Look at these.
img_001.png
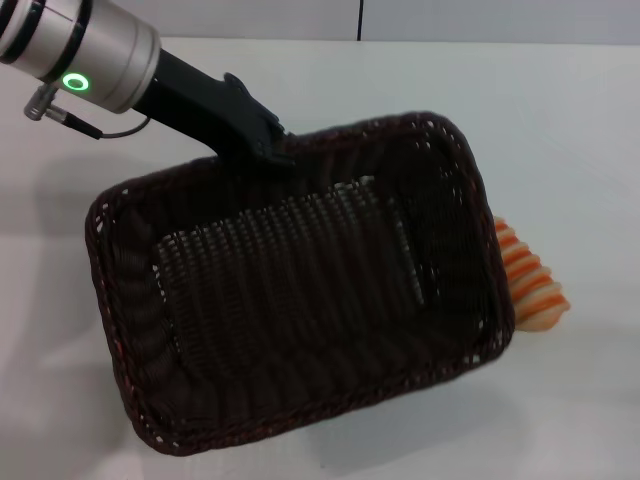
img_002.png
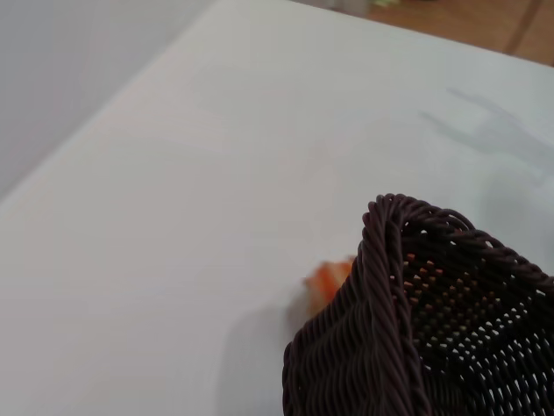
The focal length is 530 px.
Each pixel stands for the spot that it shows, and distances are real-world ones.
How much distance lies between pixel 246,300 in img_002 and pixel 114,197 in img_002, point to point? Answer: About 0.183 m.
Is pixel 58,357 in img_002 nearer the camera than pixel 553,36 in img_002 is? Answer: Yes.
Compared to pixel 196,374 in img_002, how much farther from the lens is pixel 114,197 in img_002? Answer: About 0.126 m.
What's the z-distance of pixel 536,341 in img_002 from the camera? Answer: About 0.352 m.
